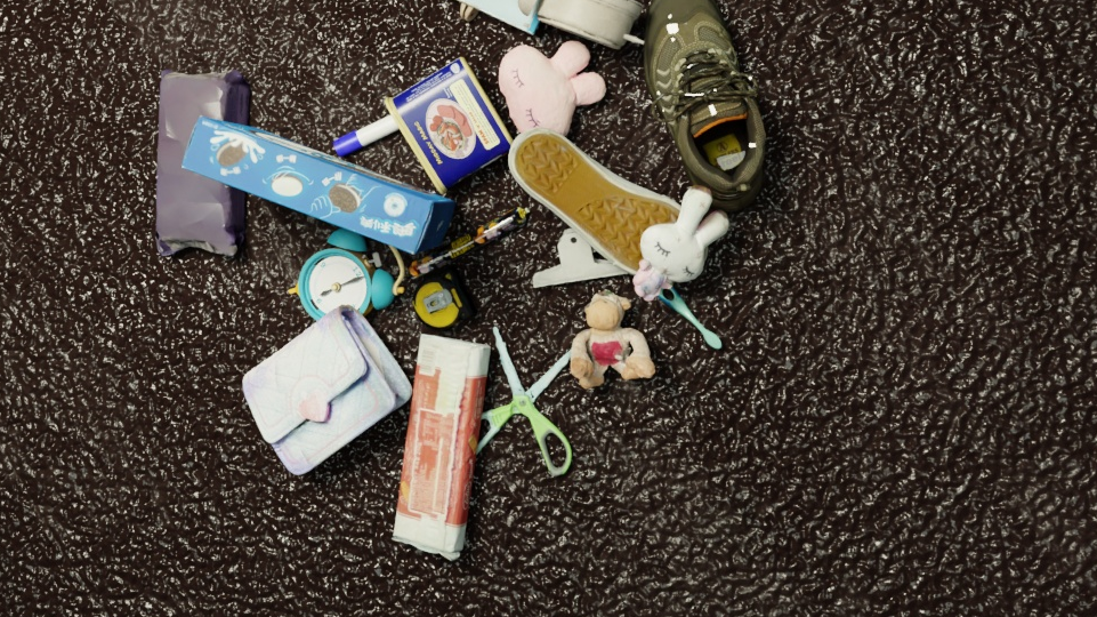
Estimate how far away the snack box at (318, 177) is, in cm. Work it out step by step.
Edge pixels: (189, 137), (446, 232)
Actual size across the line of sight ≈ 27.4 cm
Size in pixels = √((446 - 189)² + (232 - 137)²) = 274 px
Focal length ≈ 1050 px
Depth = focal length · actual size / size in pixels = 1050 · 27.4 / 274 = 105.0 cm
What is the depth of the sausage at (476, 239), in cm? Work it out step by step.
Edge pixels: (409, 273), (529, 212)
Actual size across the line of sight ≈ 14.5 cm
Size in pixels = √((529 - 409)² + (273 - 212)²) = 135 px
Depth = focal length · actual size / size in pixels = 1050 · 14.5 / 135 = 112.8 cm
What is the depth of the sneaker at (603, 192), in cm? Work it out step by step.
Edge pixels: (517, 136), (646, 230)
Actual size across the line of sight ≈ 16.2 cm
Size in pixels = √((646 - 517)² + (230 - 136)²) = 160 px
Depth = focal length · actual size / size in pixels = 1050 · 16.2 / 160 = 106.3 cm
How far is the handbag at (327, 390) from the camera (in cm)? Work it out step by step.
Edge pixels: (259, 432), (385, 344)
Actual size across the line of sight ≈ 16.2 cm
Size in pixels = √((385 - 259)² + (432 - 344)²) = 154 px
Depth = focal length · actual size / size in pixels = 1050 · 16.2 / 154 = 110.5 cm
